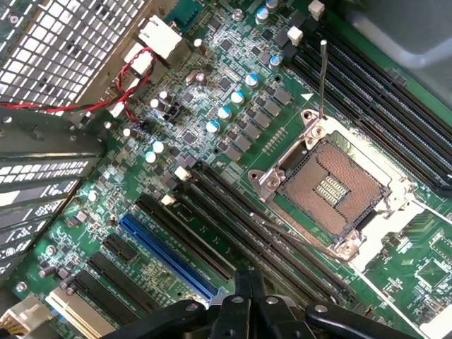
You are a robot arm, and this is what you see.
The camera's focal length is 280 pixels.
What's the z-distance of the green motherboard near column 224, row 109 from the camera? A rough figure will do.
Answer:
0.19 meters
